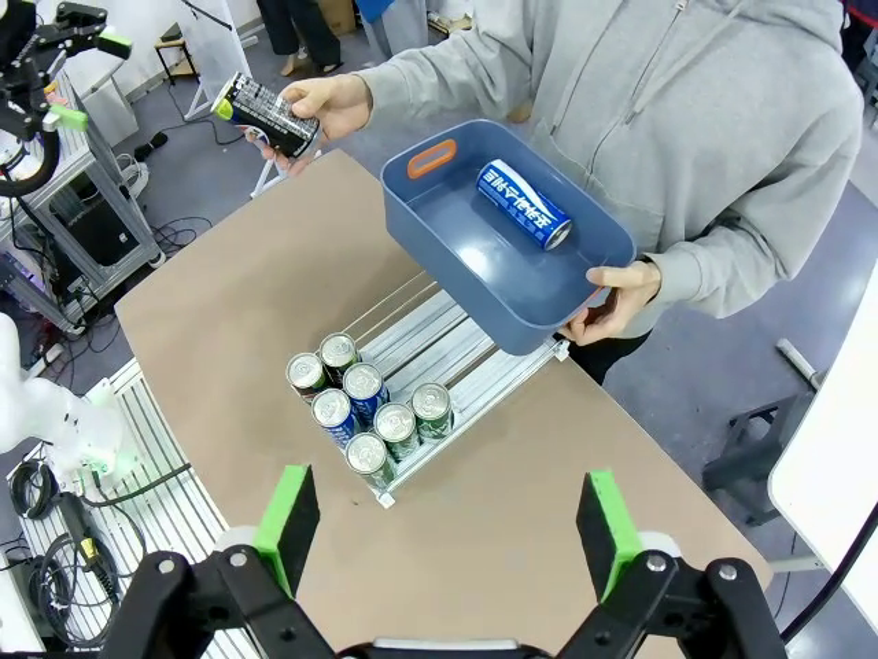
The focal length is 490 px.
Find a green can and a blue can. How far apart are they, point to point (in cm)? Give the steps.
Green can: pixel (431, 398), depth: about 62.2 cm
Blue can: pixel (501, 184), depth: about 61.2 cm
Gap across the image: about 28.9 cm
Depth gap = 62.2 - 61.2 = 1.0 cm
Straight-line distance = sqrt(gap across the image^2 + depth gap^2) = sqrt(28.9^2 + 1.0^2) = 28.9 cm
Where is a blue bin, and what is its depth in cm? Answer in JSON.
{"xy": [519, 288], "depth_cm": 61.7}
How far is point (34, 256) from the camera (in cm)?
172.6
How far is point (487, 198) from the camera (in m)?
0.64
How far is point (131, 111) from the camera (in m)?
2.32
